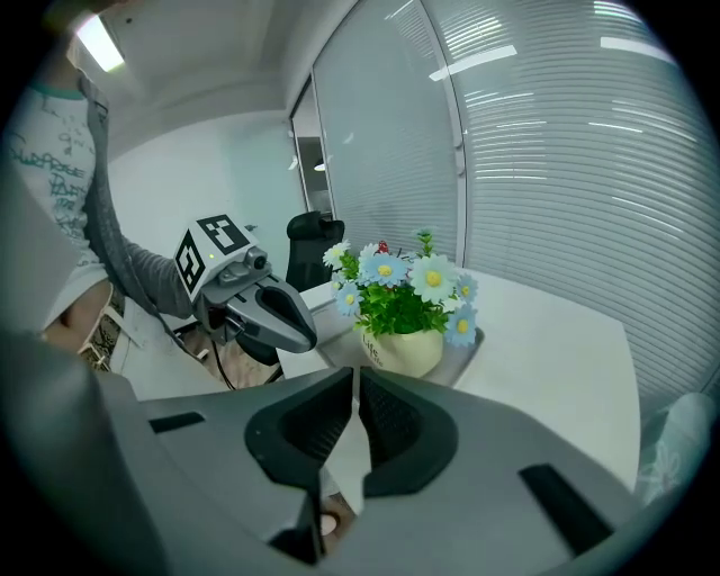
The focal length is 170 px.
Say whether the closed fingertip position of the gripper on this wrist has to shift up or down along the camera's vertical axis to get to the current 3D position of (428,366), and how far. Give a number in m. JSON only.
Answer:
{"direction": "down", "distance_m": 0.054}

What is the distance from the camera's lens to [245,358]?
136.9 cm

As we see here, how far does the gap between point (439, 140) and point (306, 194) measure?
1.92 m

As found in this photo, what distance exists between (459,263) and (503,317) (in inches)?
14.94

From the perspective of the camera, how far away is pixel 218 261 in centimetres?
14.3

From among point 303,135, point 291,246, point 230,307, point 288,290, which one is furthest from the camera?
point 303,135

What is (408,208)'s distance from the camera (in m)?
0.76

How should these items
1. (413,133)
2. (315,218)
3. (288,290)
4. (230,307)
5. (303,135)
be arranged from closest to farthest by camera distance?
(230,307) < (288,290) < (413,133) < (315,218) < (303,135)

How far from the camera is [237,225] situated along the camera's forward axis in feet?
0.61

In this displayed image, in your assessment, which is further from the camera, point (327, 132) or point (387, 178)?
point (327, 132)

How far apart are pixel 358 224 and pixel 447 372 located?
1.13 metres

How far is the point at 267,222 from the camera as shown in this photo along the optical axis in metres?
1.90

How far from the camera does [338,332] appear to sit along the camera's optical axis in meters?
0.33

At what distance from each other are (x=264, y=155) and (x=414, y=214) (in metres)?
2.11

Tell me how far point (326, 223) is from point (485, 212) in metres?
0.83

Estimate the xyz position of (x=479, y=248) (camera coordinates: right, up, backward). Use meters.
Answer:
(0.448, 0.146, -0.557)

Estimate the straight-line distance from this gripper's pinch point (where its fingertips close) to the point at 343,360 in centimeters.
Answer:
17.2

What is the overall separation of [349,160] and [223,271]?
1161 millimetres

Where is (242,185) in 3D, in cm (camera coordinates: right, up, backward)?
(-141.1, 122.0, -162.0)

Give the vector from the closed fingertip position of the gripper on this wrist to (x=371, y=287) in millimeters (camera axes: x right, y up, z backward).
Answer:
(18, 53, -58)

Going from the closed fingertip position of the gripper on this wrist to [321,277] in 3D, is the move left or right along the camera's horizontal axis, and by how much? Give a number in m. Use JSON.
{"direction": "left", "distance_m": 0.239}

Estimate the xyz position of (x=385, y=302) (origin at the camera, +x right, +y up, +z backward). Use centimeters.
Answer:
(2.4, -1.5, -16.6)

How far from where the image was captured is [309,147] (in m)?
1.81

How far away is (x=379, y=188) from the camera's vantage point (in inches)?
34.16

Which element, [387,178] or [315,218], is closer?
[387,178]

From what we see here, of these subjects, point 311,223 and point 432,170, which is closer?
point 432,170

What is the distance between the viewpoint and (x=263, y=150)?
1.60 metres
